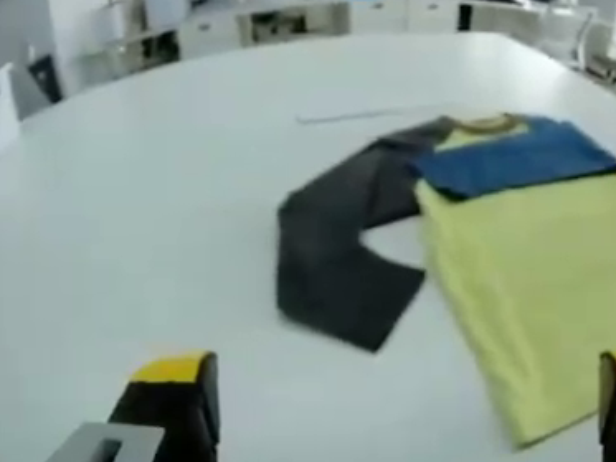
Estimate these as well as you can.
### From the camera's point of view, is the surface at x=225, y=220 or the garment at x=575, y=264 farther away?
That's the surface at x=225, y=220.

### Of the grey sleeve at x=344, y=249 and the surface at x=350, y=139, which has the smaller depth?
Pretty sure it's the grey sleeve at x=344, y=249.

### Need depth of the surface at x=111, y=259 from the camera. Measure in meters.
It's about 0.348 m away.

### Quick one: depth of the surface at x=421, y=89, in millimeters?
I'd estimate 575 mm.

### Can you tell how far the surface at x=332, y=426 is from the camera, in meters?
Approximately 0.202 m.

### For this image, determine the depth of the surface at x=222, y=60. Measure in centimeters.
Looks like 88.3 cm.

